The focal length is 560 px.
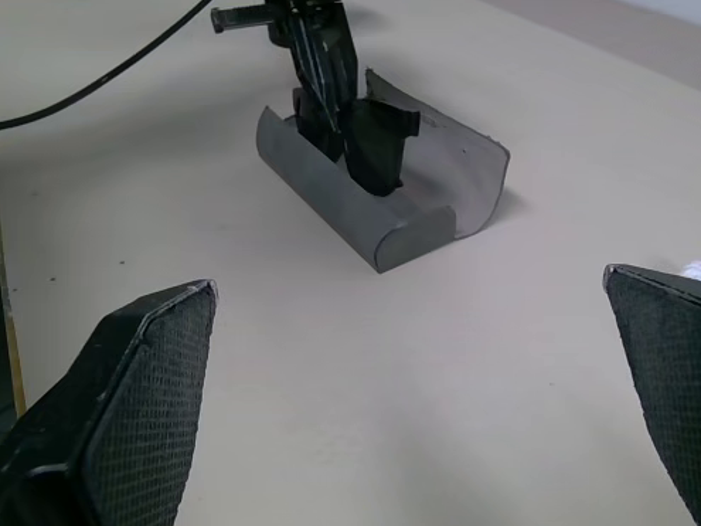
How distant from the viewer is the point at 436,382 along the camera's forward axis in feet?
0.834

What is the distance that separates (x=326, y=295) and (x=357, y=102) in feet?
0.401

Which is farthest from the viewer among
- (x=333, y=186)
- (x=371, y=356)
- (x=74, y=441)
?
(x=333, y=186)

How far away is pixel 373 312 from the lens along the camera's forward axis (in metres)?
0.290

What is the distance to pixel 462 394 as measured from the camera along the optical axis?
248mm

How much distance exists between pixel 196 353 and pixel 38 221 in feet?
1.010

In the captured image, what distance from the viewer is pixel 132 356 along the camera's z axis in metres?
0.068

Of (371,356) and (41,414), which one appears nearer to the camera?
(41,414)

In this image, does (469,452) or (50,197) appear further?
(50,197)

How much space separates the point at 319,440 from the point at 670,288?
0.574 feet

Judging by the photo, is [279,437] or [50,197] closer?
[279,437]

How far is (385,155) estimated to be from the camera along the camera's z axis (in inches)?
12.94

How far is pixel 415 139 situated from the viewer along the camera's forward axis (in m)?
0.363

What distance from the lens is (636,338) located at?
9.1 cm

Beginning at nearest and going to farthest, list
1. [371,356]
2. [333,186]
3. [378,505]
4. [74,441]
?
[74,441] → [378,505] → [371,356] → [333,186]

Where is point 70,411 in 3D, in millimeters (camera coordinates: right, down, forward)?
(-30, 16, 60)

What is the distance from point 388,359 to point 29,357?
0.172 metres

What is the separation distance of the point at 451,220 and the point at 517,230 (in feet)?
0.162

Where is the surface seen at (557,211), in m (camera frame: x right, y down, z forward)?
(0.133, -0.033, 0.359)

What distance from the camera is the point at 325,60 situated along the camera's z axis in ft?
1.086

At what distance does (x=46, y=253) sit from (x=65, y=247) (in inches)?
0.43

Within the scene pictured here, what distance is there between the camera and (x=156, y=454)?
0.233 feet

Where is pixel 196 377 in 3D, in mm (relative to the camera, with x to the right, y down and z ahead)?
(-24, 18, 88)
